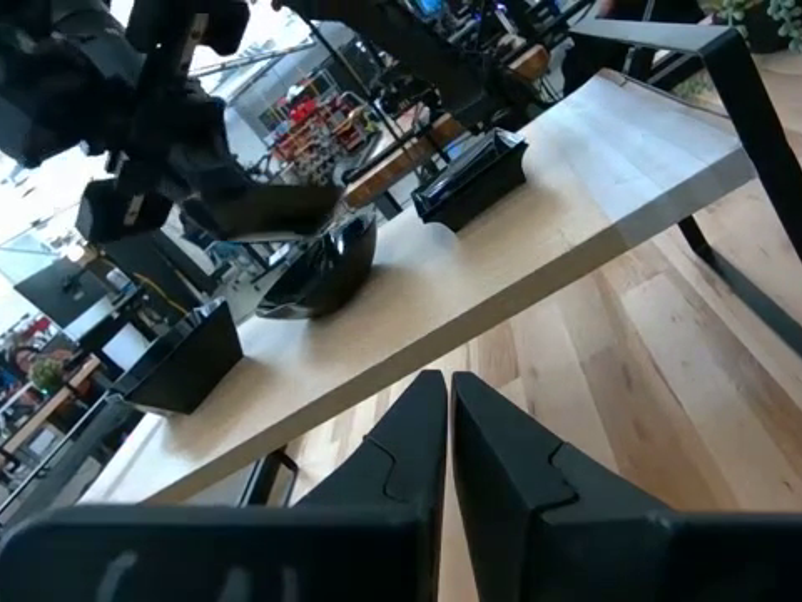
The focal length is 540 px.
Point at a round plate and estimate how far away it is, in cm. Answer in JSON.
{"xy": [319, 276], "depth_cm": 30.9}
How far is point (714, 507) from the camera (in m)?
0.250
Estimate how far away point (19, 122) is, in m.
0.280
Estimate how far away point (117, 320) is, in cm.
327.2
